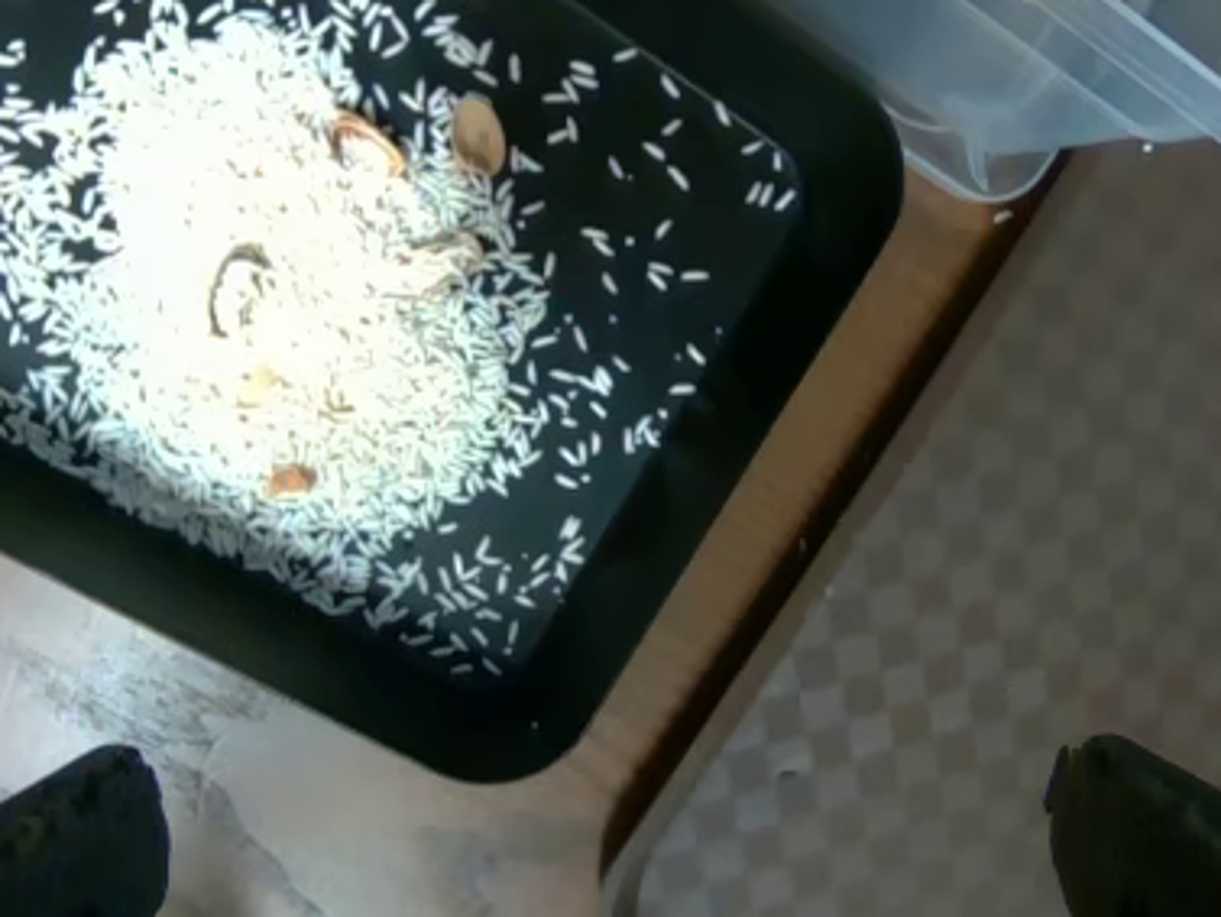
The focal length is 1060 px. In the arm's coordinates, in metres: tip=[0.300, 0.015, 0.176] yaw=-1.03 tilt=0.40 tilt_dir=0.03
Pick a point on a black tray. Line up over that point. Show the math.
Black tray: at (487, 727)
Going straight down, the gripper lands at: (452, 483)
Offset right in the picture: about 0.007 m
Offset up in the picture: about -0.060 m
Picture right, in the arm's axes = (cos(yaw), sin(yaw)) = (cos(-1.03), sin(-1.03)) = (0.515, -0.857)
Picture up, in the arm's axes = (-sin(yaw), cos(yaw)) = (0.857, 0.515)
Move = offset right * picture right + offset up * picture up = 0.007 * (0.515, -0.857) + (-0.060) * (0.857, 0.515) = (-0.048, -0.037) m
Target = tip + move = (0.300, 0.015) + (-0.048, -0.037) = (0.252, -0.022) m
Length of the move = sqrt((-0.048)^2 + (-0.037)^2) = 0.061 m
Lined up before moving (within 0.02 m)? 0.061 >= 0.02, so no
